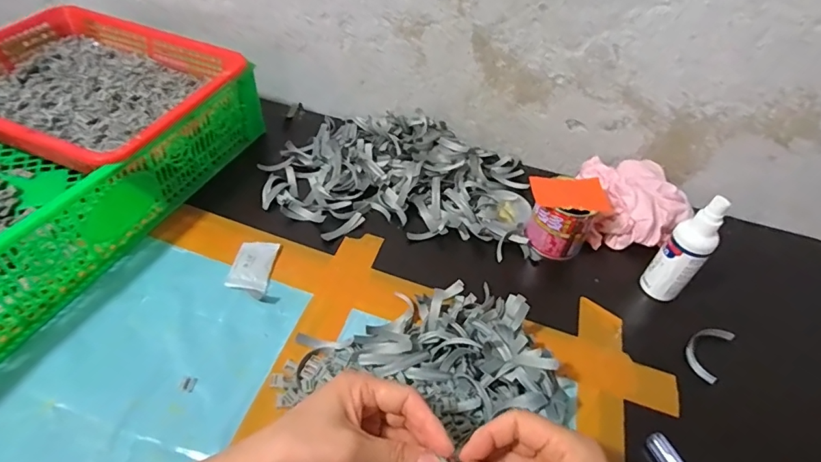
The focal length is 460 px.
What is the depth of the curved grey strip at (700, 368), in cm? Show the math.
Opposite edges: (728, 331), (707, 383)
Real size: about 5.7 cm
Size in the image = sqrt((728 - 707)^2 + (383 - 331)^2) = 56 px
Depth = focal length * real size / size in the image = 460 * 5.7 / 56 = 46.8 cm
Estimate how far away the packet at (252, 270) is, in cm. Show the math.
Opposite edges: (276, 243), (254, 298)
Real size: about 6.1 cm
Size in the image = sqrt((276 - 254)^2 + (298 - 243)^2) = 59 px
Depth = focal length * real size / size in the image = 460 * 6.1 / 59 = 47.6 cm
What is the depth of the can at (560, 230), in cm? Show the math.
Opposite edges: (525, 229), (588, 229)
Real size: about 7.2 cm
Size in the image = 588 - 525 = 63 px
Depth = focal length * real size / size in the image = 460 * 7.2 / 63 = 52.6 cm
